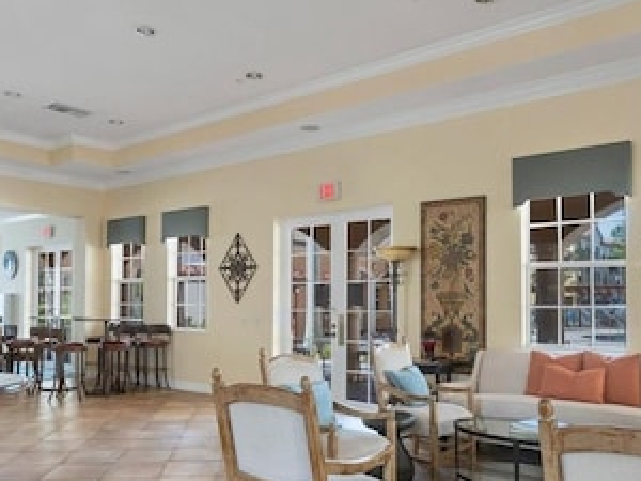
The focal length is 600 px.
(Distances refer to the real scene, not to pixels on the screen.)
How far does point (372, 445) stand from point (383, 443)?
0.22 feet

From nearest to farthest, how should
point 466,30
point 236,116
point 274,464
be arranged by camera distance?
1. point 274,464
2. point 466,30
3. point 236,116

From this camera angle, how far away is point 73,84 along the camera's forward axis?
6484 millimetres

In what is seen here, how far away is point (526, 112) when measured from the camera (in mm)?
5619

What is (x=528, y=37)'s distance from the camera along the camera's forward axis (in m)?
5.02

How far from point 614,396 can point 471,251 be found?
1819 millimetres

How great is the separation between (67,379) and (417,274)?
6.40m

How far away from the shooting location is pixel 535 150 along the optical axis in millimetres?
5521

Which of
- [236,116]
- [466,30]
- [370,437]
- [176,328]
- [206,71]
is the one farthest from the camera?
[176,328]

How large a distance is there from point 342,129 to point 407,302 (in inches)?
82.4

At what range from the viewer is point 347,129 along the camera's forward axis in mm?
6837

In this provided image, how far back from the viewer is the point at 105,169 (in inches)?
350

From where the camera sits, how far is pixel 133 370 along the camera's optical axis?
8.87 metres

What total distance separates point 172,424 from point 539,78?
15.9ft

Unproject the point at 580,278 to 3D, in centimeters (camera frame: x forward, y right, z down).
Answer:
(528, 228, 35)

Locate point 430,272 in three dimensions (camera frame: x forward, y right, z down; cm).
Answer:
(604, 110, 34)

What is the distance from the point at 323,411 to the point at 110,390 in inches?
232

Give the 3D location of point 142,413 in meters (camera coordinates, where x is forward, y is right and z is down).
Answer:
(6.74, -2.02, 1.97)

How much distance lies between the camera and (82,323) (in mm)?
9602

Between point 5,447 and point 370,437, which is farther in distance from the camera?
point 5,447

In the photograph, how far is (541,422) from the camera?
5.64 feet

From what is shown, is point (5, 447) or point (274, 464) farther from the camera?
point (5, 447)

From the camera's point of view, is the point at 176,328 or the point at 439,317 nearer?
the point at 439,317
